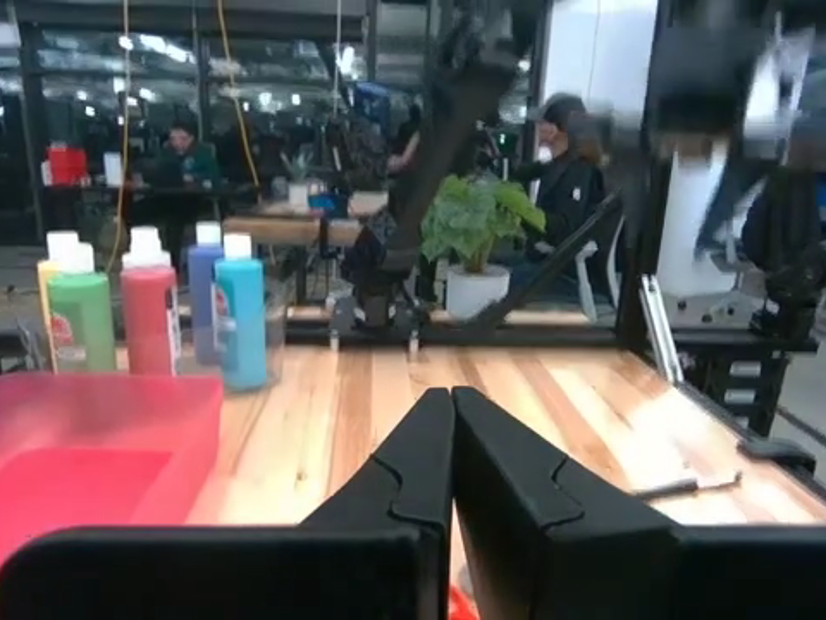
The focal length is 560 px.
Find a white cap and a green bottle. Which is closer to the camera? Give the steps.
White cap: at (209, 231), depth ~ 66.5 cm
Green bottle: at (80, 298), depth ~ 49.2 cm
Compare the depths: 49.2 < 66.5
Closer: green bottle
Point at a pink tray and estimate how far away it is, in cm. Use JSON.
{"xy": [64, 450], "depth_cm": 49.2}
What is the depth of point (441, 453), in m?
0.08
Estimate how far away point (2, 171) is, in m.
4.12
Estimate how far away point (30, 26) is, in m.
3.87
